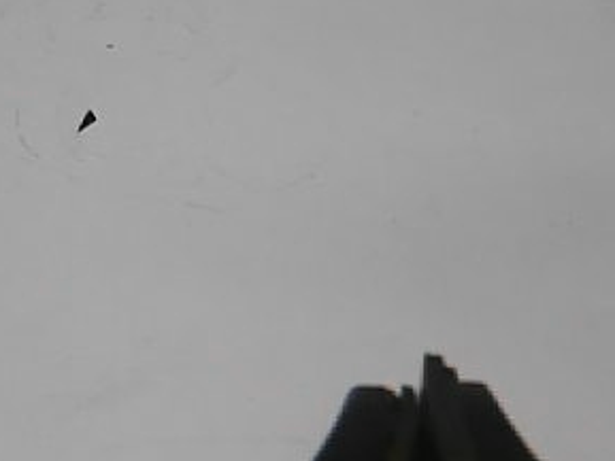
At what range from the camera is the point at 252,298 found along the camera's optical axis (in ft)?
1.128

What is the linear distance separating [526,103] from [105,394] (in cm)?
18.4

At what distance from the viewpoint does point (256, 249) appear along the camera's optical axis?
355 millimetres

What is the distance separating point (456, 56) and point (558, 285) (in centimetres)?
10.7

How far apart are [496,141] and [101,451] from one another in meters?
0.173

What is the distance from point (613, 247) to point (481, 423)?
25.6cm

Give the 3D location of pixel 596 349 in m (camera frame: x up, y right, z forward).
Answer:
(-0.038, 0.093, 0.329)

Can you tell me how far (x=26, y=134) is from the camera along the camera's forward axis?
0.383 meters

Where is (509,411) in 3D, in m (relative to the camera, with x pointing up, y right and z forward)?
(-0.056, 0.063, 0.321)

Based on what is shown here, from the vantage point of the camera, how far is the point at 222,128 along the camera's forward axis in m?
0.384

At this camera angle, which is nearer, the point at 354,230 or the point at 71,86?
the point at 354,230

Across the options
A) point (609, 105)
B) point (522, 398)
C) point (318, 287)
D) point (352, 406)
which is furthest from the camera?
point (609, 105)

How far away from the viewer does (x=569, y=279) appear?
34.4 centimetres

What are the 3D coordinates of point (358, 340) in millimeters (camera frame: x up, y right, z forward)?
(-35, 16, 334)

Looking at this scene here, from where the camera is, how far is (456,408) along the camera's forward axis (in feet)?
0.377

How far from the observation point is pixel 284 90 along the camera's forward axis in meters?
0.393

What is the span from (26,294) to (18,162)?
5.4cm

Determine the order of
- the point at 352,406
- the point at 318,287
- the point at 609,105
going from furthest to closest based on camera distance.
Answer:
the point at 609,105
the point at 318,287
the point at 352,406

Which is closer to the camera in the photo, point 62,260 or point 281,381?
point 281,381

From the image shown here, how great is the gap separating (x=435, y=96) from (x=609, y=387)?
130 millimetres

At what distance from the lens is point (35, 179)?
0.373m

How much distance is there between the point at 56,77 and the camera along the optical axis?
0.399 m
